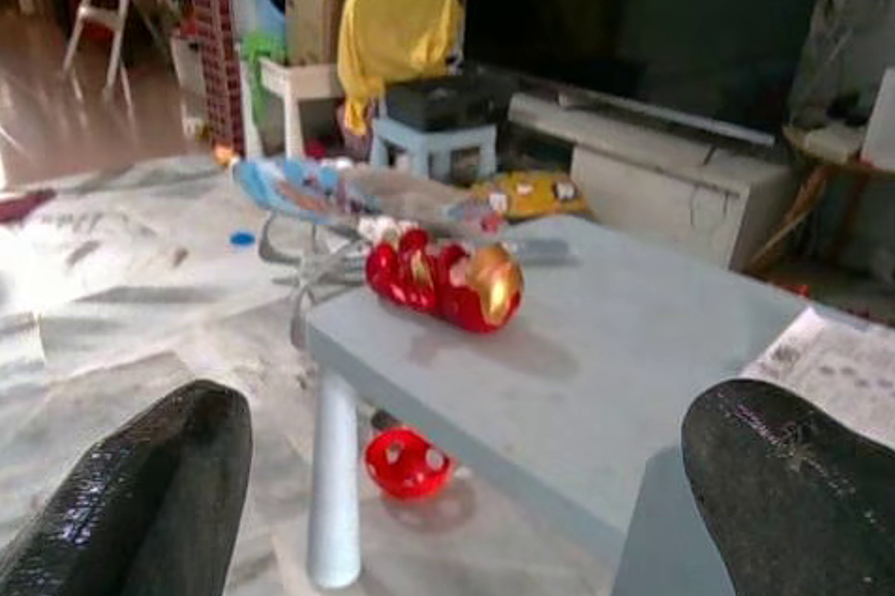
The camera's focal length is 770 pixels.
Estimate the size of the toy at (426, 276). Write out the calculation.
Real size ~ 19.0 cm
Edge pixels: (367, 265), (520, 295)
Apparent size = sqrt((520 - 367)**2 + (295 - 265)**2) = 156 px
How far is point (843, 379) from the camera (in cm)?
82.4
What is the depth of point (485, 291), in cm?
83.9
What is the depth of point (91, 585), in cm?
6.0
